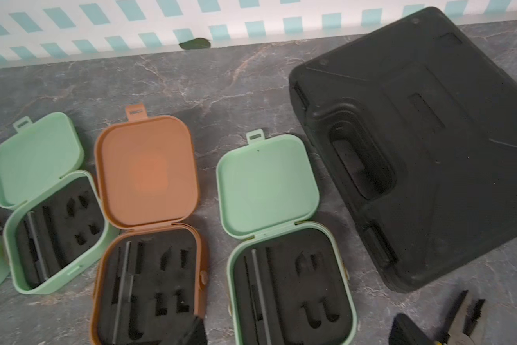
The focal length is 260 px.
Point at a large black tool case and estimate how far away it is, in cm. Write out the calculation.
Pixel: (451, 163)
Edge pixels: (387, 25), (502, 243)
Apparent size = sqrt((502 - 387)^2 + (243 - 25)^2) = 246 px
Real size ≈ 23.2 cm
Depth = focal length * real size / apparent size = 260 * 23.2 / 246 = 24.5 cm
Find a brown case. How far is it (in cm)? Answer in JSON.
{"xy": [146, 165], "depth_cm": 28.8}
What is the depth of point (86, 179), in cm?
32.2
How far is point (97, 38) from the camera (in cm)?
44.1
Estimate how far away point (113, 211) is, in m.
0.29
